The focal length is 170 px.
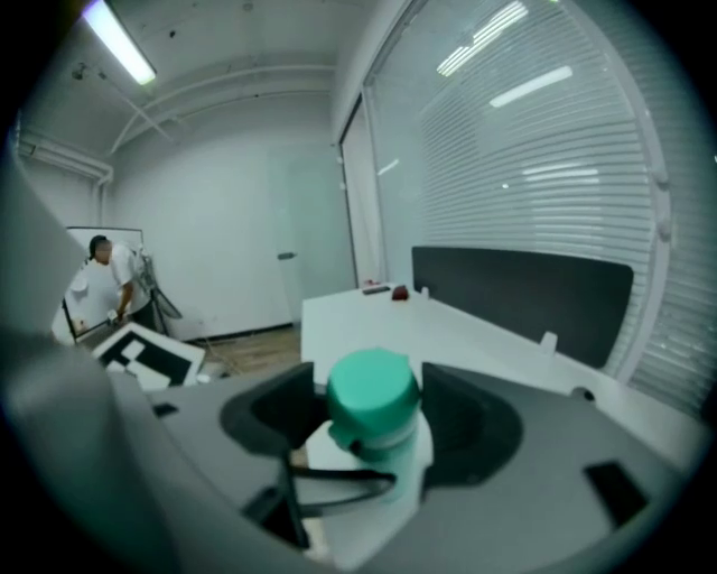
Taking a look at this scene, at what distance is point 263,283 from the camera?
2.081m

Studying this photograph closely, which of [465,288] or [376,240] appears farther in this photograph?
[376,240]

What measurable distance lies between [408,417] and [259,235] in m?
2.400

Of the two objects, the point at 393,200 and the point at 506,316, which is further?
the point at 393,200

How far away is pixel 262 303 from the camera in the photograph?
2.117 metres

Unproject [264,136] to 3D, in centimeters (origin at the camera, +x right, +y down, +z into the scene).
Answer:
(-130.7, -200.6, 170.3)

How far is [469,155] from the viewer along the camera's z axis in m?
0.445

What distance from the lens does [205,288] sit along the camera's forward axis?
183.6 centimetres

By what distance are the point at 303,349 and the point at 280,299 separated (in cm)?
189.7

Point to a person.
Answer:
(124, 268)

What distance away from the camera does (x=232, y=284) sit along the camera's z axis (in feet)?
6.404

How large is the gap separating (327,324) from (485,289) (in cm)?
60.2

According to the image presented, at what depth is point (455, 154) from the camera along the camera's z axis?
0.497m

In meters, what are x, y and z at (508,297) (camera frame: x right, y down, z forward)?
(0.447, 0.047, 0.415)

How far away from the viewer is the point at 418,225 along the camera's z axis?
80.8 cm

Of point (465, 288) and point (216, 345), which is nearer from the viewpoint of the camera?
point (465, 288)

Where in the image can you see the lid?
[373, 392]

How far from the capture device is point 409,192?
2.661ft

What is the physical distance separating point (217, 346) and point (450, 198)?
9.500 feet
